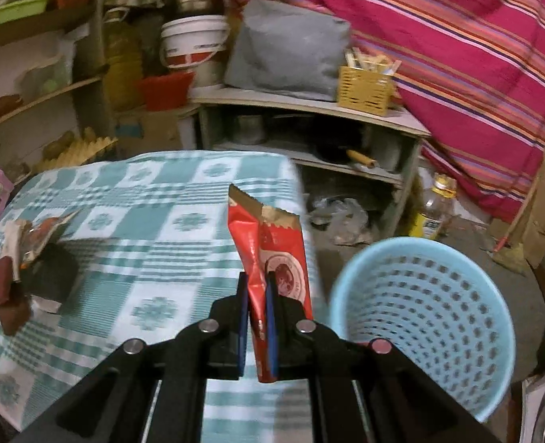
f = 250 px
what's the gap in depth from the red wrapper at column 275, row 256 to the blue basket at column 421, row 336
I need it in cm.
=> 20.9
what's the gap in depth from the surface at column 218, row 326 to the surface at column 286, row 131
I need it in cm.
=> 92.8
what's the gap in depth from the surface at column 271, row 298 to the surface at column 102, row 204
I need it in cm.
=> 27.0
